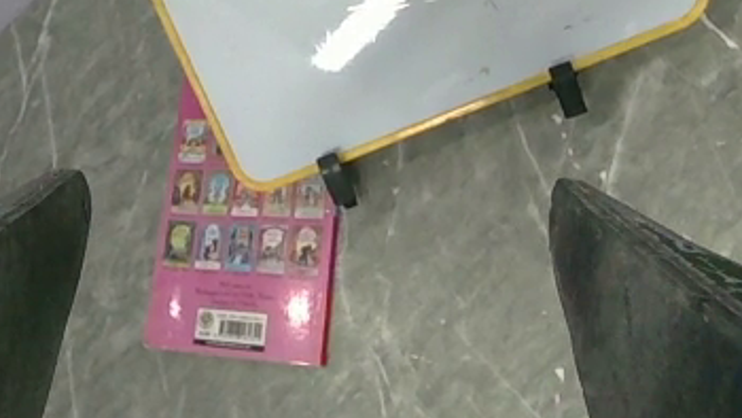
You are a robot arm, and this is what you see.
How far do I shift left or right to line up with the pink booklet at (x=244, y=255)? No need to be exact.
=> Left 6 centimeters.
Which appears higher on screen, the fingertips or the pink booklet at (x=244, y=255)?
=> The fingertips.
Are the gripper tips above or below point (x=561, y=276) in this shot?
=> Above.
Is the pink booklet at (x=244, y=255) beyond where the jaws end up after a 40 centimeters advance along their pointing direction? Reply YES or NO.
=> NO.
